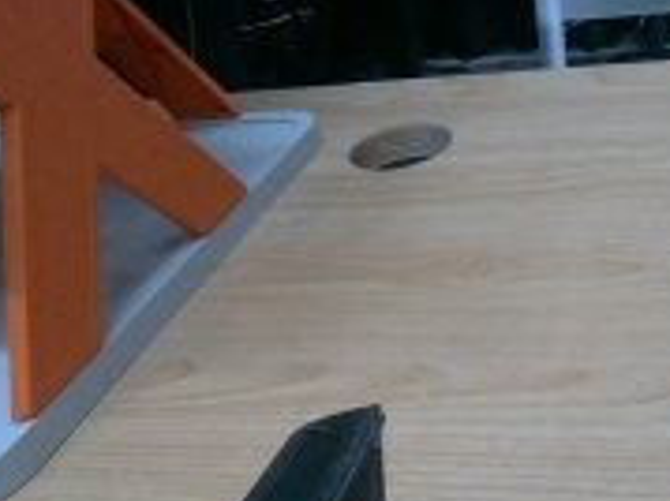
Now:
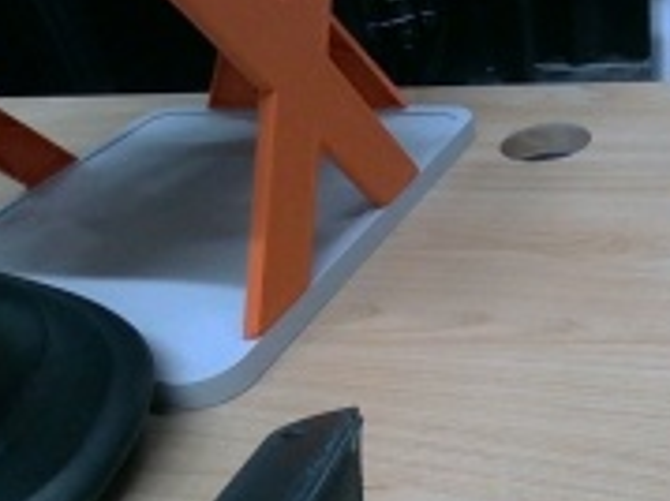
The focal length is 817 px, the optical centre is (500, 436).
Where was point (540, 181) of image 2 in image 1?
[395, 193]
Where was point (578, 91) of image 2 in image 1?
[440, 85]
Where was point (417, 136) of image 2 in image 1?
[248, 148]
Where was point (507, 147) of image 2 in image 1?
[357, 155]
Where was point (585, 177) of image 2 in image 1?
[446, 185]
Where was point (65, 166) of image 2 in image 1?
out of view
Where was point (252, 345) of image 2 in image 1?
[24, 430]
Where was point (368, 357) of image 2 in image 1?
[176, 431]
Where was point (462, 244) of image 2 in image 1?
[299, 276]
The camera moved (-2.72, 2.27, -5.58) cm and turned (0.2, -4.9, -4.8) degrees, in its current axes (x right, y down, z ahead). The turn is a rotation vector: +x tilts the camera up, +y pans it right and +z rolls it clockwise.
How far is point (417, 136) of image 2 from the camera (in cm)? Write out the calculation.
Match in image 1: (248, 148)
Lens distortion: small
Without the rotation = (248, 148) rotated by (-0.2, 4.9, 4.8) degrees = (347, 140)
Disparity in x = 347 − 417 = -70 px
Pixels from centre = 347 − 500 = -153 px
Depth = (focal length × move right − pixels from centre × move ahead) / disparity = (817 × (-2.72) − (-153) × (-5.58)) / (-70) = (-2222.24 − 853.74) / (-70) = -3075.98 / (-70) = 43.9 cm
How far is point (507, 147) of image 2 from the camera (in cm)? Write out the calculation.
Match in image 1: (357, 155)
Lens distortion: small
Without the rotation = (357, 155) rotated by (-0.2, 4.9, 4.8) degrees = (452, 153)
Disparity in x = 452 − 507 = -55 px
Pixels from centre = 452 − 500 = -48 px
Depth = (focal length × move right − pixels from centre × move ahead) / disparity = (817 × (-2.72) − (-48) × (-5.58)) / (-55) = (-2222.24 − 267.84) / (-55) = -2490.08 / (-55) = 45.3 cm
